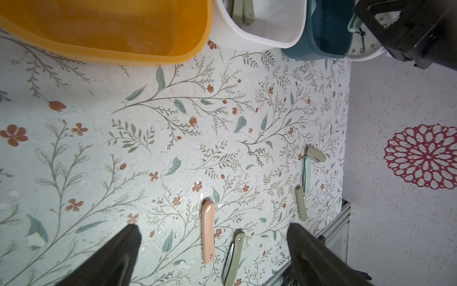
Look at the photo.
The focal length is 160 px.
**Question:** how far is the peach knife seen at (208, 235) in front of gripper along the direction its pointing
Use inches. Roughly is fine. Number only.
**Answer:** 4

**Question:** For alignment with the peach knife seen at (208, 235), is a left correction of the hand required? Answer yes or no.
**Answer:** yes

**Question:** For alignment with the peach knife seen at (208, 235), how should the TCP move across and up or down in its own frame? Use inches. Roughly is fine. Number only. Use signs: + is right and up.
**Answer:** -1, -6

